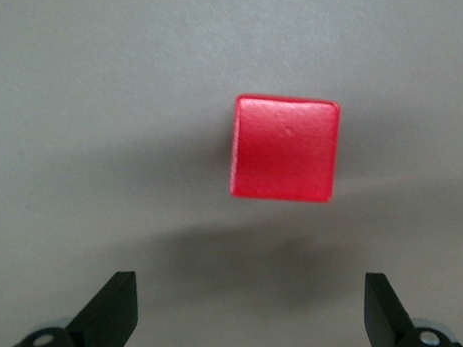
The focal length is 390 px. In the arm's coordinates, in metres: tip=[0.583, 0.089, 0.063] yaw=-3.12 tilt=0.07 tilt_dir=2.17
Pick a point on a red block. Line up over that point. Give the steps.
Red block: pixel (284, 149)
Spot straight below the gripper: (254, 221)
Error right in the image ≈ 0.016 m
Error up in the image ≈ 0.052 m
Image right, in the arm's axes = (cos(yaw), sin(yaw)) = (cos(-3.12), sin(-3.12)) = (-1.000, -0.022)
Image up, in the arm's axes = (-sin(yaw), cos(yaw)) = (0.022, -1.000)
Move = error right * image right + error up * image up = 0.016 * (-1.000, -0.022) + 0.052 * (0.022, -1.000) = (-0.015, -0.052) m
New position = tip + move = (0.583, 0.089) + (-0.015, -0.052) = (0.568, 0.037) m
Length of the move = sqrt((-0.015)^2 + (-0.052)^2) = 0.054 m
Lined up to begin with (within 0.02 m)? 0.054 >= 0.02, so no
